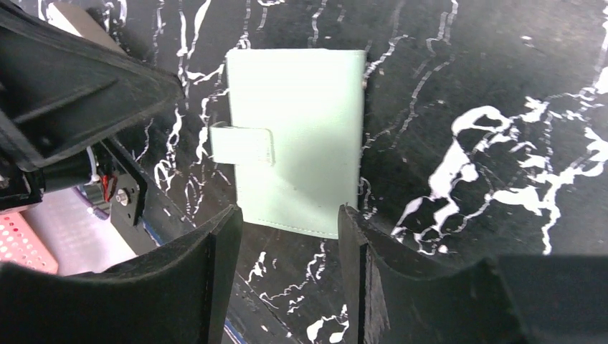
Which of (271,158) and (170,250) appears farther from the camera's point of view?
(271,158)

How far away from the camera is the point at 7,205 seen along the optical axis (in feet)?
0.932

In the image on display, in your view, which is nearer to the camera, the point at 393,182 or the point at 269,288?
the point at 393,182

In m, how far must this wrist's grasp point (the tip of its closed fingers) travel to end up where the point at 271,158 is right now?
0.049

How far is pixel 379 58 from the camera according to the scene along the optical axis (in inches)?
6.16

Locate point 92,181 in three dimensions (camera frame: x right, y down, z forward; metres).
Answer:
(-0.249, 0.008, 0.361)

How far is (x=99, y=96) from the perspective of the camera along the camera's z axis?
0.162 m

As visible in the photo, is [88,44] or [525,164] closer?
[525,164]

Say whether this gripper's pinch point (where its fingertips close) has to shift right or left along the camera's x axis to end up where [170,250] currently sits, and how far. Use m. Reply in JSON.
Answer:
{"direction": "left", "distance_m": 0.031}

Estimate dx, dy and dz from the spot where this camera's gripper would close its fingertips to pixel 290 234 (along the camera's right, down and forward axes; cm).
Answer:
(-0.2, 2.5, 7.4)

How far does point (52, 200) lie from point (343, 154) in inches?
22.85

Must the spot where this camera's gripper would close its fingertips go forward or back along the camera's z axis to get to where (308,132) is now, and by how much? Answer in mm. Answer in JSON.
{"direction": "forward", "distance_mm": 22}

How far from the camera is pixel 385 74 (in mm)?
157

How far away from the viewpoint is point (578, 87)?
4.61 inches

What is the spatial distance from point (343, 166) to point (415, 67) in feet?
0.200

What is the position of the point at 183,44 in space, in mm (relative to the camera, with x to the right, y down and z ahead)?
(-93, -100, 238)

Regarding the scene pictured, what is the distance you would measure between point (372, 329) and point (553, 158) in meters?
0.110

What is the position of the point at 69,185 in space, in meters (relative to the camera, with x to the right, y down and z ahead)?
(-0.261, 0.011, 0.342)

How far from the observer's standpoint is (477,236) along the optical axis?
0.151 metres

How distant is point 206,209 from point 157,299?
0.728 feet

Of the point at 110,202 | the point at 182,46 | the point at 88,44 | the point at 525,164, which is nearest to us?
the point at 525,164

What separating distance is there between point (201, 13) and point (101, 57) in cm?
8.9

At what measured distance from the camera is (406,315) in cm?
5.5

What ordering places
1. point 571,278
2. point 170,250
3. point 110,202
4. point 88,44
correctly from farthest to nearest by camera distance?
point 110,202 > point 88,44 > point 170,250 > point 571,278

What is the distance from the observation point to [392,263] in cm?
7.6

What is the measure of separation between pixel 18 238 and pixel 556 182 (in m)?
0.825

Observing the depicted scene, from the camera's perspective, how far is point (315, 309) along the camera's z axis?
8.97 inches
